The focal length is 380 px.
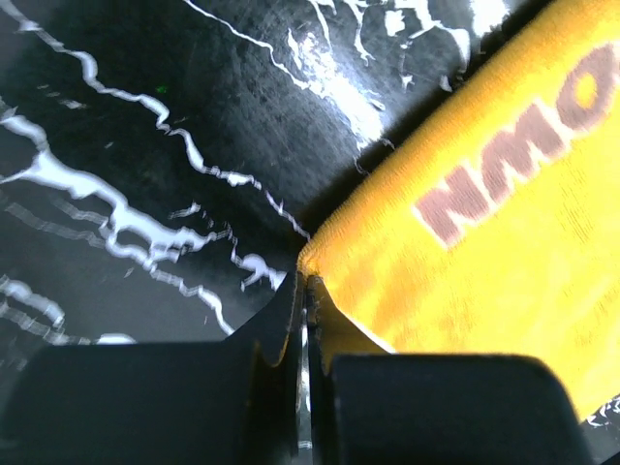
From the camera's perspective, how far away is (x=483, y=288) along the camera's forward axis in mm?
177

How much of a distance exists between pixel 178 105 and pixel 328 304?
3.26 inches

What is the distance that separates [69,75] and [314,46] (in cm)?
7.8

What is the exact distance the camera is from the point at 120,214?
0.456ft

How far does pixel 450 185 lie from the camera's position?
148 mm

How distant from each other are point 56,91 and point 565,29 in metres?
0.172

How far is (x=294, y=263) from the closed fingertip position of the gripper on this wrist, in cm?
1.7

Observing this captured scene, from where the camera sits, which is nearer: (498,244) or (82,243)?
(82,243)

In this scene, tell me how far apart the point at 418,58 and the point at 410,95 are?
0.013m

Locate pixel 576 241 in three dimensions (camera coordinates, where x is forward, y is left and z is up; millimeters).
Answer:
(177, -126, -3)

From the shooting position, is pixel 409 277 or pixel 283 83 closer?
pixel 283 83

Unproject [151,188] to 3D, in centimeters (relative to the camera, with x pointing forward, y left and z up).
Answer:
(13.7, 5.8, 1.7)

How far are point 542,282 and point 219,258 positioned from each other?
15.5 centimetres

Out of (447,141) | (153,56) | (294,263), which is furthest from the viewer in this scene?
(294,263)

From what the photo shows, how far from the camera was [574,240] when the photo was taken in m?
0.177

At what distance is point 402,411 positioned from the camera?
0.102ft

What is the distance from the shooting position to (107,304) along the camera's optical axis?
15.4 centimetres

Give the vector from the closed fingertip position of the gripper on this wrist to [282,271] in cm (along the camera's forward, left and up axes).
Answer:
(1.6, 1.1, 0.4)

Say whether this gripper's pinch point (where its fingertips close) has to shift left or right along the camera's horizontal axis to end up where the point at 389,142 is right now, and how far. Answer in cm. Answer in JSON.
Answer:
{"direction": "right", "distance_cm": 3.3}

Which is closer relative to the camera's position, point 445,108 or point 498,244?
point 445,108

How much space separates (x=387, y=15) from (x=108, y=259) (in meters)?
0.135

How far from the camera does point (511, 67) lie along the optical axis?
0.135 m

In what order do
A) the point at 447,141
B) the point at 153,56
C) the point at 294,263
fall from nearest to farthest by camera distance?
the point at 153,56 < the point at 447,141 < the point at 294,263

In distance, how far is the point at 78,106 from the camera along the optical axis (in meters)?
0.120

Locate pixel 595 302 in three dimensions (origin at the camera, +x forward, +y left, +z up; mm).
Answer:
(198, -151, -35)

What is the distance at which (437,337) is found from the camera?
0.603 ft

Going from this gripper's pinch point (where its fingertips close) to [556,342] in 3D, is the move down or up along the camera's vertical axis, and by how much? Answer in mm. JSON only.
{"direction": "down", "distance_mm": 39}
